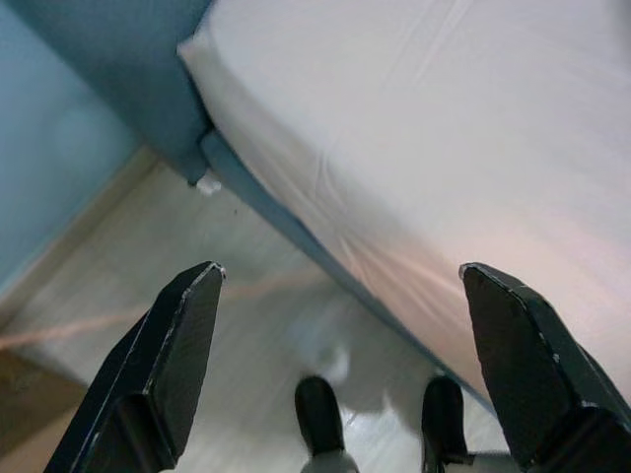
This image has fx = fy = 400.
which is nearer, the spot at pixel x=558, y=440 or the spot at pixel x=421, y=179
The spot at pixel x=558, y=440.
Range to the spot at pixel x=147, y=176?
~85.3 centimetres.
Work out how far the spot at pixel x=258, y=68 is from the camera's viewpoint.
~34.3 centimetres.
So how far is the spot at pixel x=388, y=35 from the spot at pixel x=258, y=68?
~11.2 centimetres.
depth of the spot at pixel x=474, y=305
~10.4 centimetres.
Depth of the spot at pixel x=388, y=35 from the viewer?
~32.9 centimetres.
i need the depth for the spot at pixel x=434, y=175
~29.6 centimetres.
